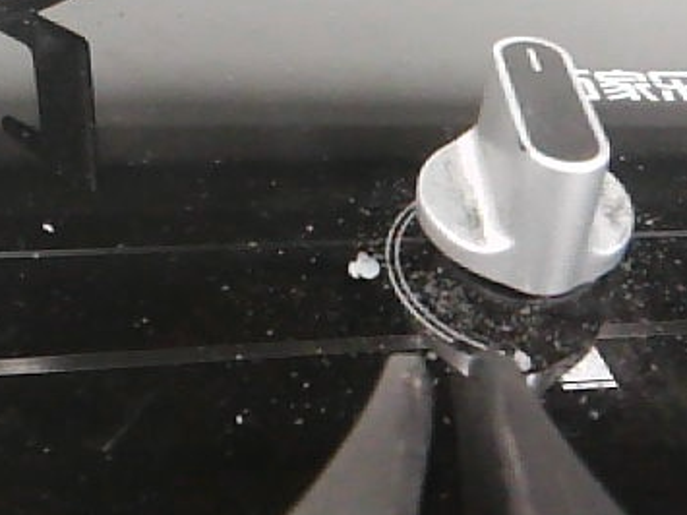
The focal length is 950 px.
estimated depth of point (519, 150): 162 mm.
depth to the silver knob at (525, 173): 162 mm.
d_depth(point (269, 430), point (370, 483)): 78 mm.
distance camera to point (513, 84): 175 mm.
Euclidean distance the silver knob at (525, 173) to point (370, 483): 89 mm.
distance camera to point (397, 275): 191 mm.
